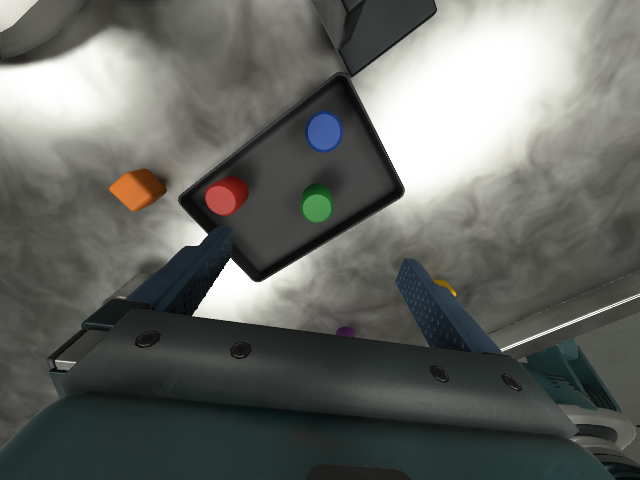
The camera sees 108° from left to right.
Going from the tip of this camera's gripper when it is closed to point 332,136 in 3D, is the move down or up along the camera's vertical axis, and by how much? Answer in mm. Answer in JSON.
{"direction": "up", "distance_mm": 108}

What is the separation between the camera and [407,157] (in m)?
0.269

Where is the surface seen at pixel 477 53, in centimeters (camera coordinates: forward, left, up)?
(22.9, -15.6, 18.4)

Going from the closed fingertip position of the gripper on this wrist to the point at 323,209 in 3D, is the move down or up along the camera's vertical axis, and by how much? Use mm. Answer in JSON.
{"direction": "up", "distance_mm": 43}

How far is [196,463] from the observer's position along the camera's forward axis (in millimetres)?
35

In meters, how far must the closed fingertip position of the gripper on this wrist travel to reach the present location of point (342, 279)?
0.196

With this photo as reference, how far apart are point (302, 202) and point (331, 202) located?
0.031 meters

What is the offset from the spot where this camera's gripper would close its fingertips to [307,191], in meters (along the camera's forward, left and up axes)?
(0.100, 0.013, 0.064)

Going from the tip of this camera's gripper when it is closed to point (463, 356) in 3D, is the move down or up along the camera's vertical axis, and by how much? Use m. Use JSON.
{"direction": "down", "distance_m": 0.023}

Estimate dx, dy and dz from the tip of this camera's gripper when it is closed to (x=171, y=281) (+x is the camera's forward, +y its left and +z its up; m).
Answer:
(-0.064, 0.056, -0.005)

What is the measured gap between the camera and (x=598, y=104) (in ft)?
0.821

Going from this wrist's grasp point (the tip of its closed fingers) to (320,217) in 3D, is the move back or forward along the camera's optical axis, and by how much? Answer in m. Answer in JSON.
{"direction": "forward", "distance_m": 0.098}

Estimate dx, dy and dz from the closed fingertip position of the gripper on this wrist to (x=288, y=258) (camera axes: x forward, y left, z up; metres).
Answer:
(0.155, 0.041, -0.014)

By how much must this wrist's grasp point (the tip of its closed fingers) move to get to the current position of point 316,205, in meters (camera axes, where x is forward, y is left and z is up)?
(0.092, 0.003, 0.047)

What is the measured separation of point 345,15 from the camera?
0.156 m

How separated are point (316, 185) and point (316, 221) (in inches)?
1.74

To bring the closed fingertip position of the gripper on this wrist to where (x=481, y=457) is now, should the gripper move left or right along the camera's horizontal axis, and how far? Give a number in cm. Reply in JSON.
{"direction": "right", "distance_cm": 3.1}

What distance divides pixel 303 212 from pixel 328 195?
1.26 inches

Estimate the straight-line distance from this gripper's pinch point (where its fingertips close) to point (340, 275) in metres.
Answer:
0.191

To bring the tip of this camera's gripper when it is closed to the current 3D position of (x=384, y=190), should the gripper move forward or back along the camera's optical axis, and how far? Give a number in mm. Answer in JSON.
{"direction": "forward", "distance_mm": 130}
